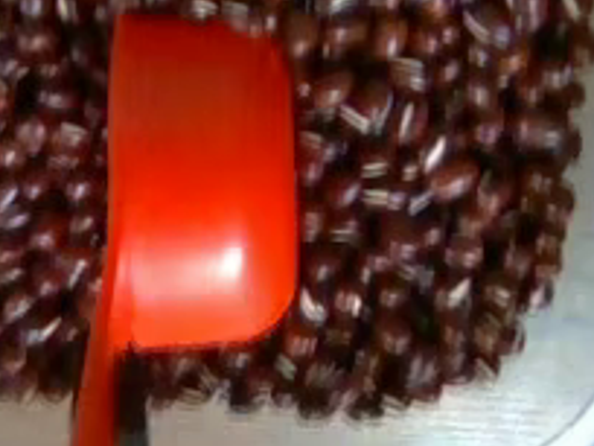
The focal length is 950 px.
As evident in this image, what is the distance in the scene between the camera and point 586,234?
0.168 metres

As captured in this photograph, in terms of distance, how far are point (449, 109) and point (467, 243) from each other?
0.90 inches

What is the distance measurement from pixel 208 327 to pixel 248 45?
4.6 cm

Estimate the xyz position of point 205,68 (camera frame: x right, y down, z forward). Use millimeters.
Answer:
(-14, -24, 147)

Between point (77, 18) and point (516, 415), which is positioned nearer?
point (77, 18)

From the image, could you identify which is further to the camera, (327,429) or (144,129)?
(327,429)

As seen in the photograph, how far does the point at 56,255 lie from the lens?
164mm

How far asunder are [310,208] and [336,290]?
1.6 centimetres

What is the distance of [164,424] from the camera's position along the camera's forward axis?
0.569ft

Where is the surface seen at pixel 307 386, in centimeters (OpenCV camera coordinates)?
(0.1, 2.9, 17.5)

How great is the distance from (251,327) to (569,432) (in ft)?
0.167

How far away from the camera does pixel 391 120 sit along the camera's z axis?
0.159 m

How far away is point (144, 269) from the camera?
0.145 m

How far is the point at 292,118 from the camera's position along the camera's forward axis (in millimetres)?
154

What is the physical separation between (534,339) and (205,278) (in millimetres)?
63

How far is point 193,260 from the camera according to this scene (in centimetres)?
14.6

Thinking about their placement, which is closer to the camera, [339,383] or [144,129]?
[144,129]

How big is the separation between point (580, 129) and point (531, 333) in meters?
0.037

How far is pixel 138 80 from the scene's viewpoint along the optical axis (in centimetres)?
14.4

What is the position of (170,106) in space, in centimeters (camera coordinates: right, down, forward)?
(-1.9, -1.8, 14.3)

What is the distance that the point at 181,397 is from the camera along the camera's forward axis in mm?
174
